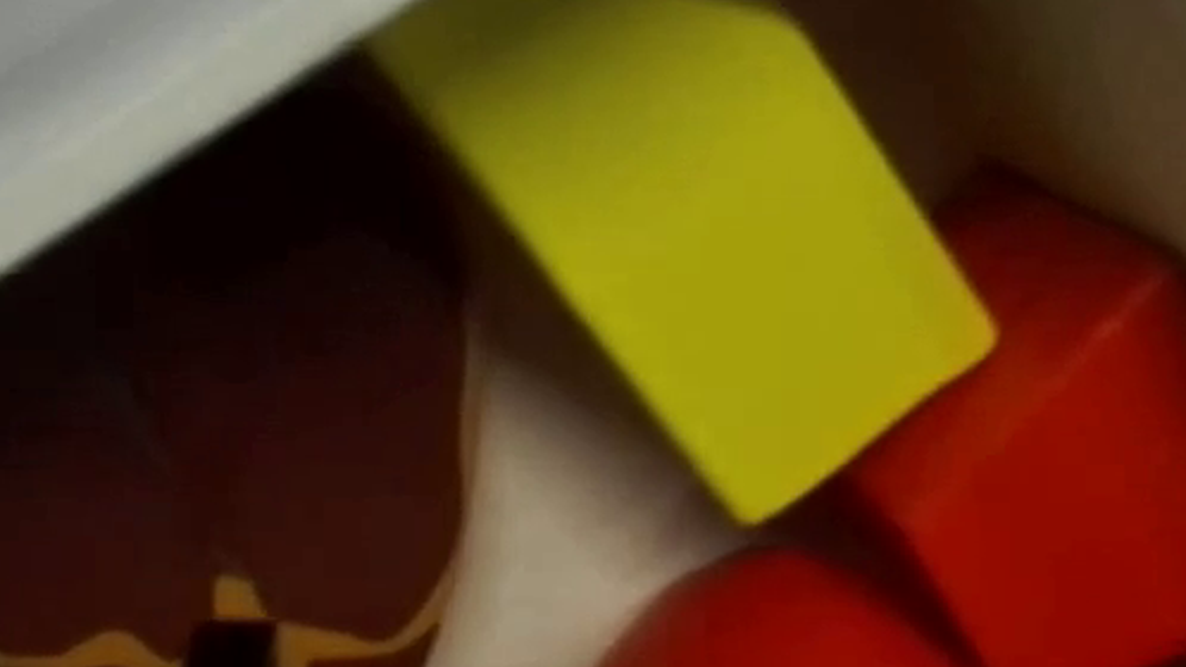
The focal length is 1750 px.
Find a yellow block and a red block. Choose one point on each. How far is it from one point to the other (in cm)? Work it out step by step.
Yellow block: pixel (687, 201), depth ≈ 15.0 cm
Red block: pixel (1103, 458), depth ≈ 15.6 cm
Offset across the image ≈ 4.4 cm
Depth offset = 15.6 - 15.0 = 0.6 cm
Total distance = √(offset across the image² + depth offset²) = √(4.4² + 0.6²) = 4.4 cm
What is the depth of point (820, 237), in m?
0.15
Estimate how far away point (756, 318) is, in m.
0.15
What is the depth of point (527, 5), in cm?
14.2
